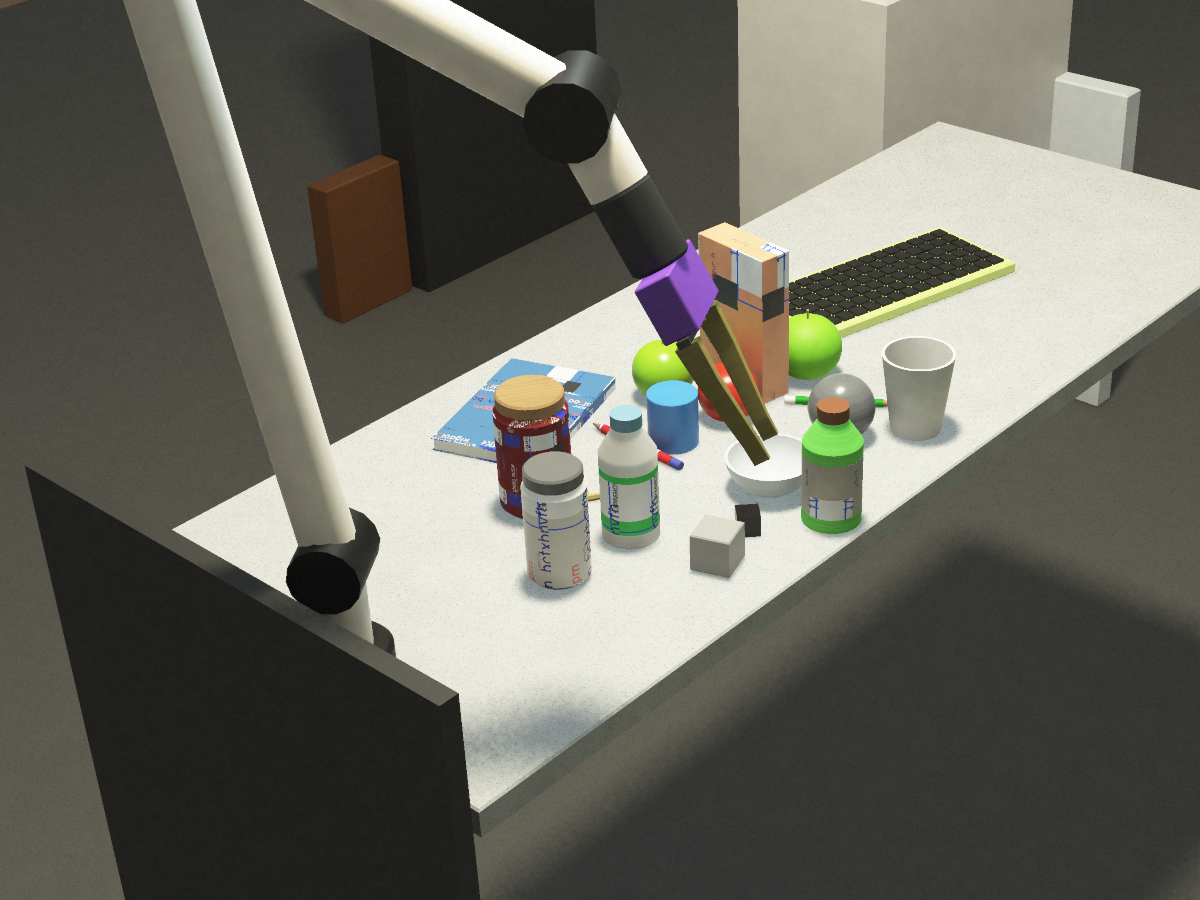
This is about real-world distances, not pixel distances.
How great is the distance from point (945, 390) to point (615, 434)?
0.374m

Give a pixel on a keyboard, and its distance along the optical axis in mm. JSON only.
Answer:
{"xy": [895, 280], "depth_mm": 2276}

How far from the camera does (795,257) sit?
237.9 centimetres

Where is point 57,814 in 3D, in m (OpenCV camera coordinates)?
(-0.807, 0.542, 2.921)

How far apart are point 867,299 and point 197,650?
36.08 inches

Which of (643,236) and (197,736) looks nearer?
(643,236)

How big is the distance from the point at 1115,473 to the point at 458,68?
2433 mm

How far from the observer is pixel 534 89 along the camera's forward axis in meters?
1.429

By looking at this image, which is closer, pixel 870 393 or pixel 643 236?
pixel 643 236

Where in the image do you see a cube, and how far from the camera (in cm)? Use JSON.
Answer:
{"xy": [749, 518], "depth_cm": 185.3}

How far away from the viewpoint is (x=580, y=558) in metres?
1.789

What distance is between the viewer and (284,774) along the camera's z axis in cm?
167.7

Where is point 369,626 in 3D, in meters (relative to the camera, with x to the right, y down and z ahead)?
(-0.196, 0.150, 1.673)

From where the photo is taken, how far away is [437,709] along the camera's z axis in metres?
1.457

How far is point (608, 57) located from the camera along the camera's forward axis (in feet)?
18.381

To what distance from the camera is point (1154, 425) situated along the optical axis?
3732 millimetres

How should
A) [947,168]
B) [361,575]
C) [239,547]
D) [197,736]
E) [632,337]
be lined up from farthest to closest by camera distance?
[947,168], [632,337], [239,547], [197,736], [361,575]

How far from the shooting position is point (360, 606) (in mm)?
1652

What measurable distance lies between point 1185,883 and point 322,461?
162.2 centimetres
